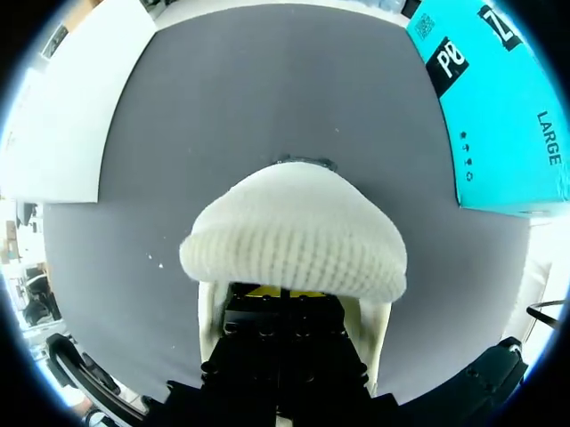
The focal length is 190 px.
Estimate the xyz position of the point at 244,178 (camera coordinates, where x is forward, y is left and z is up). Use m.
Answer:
(0.139, 0.032, 0.024)

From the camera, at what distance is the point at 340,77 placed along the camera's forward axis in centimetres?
14.0

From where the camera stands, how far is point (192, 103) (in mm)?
142

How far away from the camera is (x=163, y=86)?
144mm

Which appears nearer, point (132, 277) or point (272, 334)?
point (272, 334)

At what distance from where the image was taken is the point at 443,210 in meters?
0.14

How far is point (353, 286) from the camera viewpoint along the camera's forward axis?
0.159 feet

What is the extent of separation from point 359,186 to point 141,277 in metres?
0.22

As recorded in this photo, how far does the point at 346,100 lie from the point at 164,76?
8.07 inches

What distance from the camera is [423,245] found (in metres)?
0.14

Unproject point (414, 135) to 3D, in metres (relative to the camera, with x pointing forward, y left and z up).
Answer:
(0.138, -0.121, 0.070)

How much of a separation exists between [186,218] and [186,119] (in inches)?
3.56

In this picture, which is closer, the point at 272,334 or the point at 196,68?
the point at 272,334

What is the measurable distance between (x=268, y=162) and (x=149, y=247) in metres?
0.13

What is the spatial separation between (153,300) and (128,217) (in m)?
0.09

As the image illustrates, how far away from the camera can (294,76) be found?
0.14m

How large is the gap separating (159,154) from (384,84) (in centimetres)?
22.8

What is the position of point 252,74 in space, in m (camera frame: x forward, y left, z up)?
(0.142, 0.032, 0.127)

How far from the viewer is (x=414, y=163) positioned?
5.41 inches

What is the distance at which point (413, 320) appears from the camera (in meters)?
0.13
